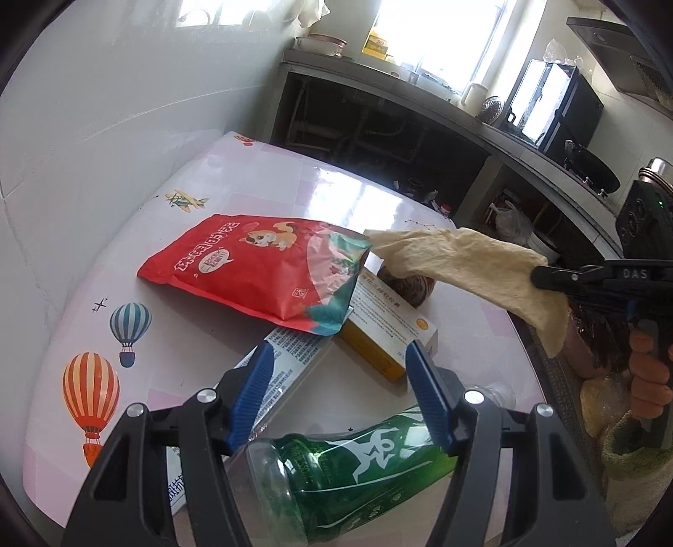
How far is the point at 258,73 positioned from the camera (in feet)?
1.91

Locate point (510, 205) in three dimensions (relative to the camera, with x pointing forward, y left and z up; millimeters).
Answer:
(856, -720, 323)

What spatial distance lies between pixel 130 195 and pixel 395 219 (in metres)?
0.44

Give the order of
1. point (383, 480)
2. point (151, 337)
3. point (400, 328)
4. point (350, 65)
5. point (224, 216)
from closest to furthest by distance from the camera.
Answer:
point (383, 480)
point (151, 337)
point (400, 328)
point (224, 216)
point (350, 65)

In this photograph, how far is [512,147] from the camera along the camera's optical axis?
0.71m

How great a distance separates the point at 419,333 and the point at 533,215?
1.19 meters

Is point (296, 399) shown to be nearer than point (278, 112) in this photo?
Yes

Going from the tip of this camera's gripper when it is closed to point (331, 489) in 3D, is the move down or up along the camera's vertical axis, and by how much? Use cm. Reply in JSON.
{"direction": "down", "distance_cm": 5.7}

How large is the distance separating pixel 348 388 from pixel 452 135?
1.44 m

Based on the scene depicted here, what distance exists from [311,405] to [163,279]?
6.39 inches

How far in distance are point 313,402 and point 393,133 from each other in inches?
55.99

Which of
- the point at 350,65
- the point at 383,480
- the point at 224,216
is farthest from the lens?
the point at 350,65

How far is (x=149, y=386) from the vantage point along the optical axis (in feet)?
0.47

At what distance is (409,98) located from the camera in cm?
86.0

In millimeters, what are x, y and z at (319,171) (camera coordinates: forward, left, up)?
(494, 35, 229)

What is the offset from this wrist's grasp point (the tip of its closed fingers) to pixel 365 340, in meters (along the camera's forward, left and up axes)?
(0.082, -0.025, -0.013)

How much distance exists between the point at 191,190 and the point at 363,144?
48.59 inches

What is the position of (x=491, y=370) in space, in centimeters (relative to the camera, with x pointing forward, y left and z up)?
(26.4, -19.1, -10.6)

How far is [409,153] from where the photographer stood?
129.3 centimetres

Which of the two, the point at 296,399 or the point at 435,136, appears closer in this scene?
the point at 296,399

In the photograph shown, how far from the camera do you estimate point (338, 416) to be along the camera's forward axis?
18.1 cm

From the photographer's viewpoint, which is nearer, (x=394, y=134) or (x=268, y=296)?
(x=268, y=296)

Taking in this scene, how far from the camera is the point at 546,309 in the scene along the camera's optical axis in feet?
0.50

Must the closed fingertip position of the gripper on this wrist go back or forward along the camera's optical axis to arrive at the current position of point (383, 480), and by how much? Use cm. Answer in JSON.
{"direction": "back", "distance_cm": 3.1}

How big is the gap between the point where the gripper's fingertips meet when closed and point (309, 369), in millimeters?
65

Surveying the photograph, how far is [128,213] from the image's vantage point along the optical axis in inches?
10.53

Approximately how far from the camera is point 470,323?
0.31 meters
